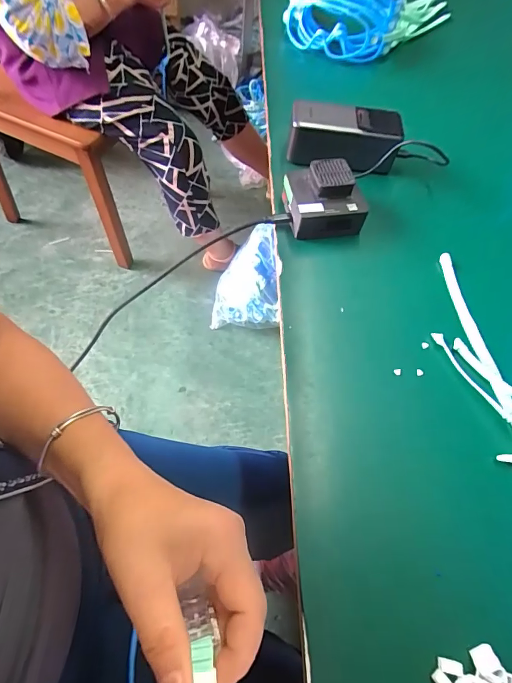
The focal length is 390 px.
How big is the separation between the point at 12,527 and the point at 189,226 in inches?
36.39

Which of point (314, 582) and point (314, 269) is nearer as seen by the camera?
point (314, 582)

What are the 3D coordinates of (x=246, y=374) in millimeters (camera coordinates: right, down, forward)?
(-27, 101, 1157)

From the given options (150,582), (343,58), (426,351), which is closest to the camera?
(150,582)

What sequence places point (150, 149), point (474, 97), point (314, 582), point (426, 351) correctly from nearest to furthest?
point (314, 582) < point (426, 351) < point (474, 97) < point (150, 149)

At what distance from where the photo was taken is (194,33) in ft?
5.185

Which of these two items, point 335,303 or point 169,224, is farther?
point 169,224

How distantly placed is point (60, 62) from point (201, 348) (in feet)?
2.426

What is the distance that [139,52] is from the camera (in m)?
0.925

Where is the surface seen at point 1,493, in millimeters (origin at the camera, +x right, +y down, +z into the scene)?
(-166, 99, 246)

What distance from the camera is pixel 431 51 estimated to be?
0.702 meters

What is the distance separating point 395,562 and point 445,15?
0.920m

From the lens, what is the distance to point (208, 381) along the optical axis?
1131mm

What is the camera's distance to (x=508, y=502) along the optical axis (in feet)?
1.021

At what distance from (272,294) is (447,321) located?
692 millimetres

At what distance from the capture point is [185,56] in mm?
1054

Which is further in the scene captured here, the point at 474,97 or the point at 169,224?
the point at 169,224

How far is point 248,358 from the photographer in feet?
3.857

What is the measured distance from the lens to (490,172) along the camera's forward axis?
20.66 inches

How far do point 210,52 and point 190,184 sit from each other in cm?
101.9

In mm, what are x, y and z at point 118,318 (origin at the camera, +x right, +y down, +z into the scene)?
(-425, -70, 1186)

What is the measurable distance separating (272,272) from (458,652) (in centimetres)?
88.6

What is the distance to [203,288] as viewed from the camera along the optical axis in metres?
1.251
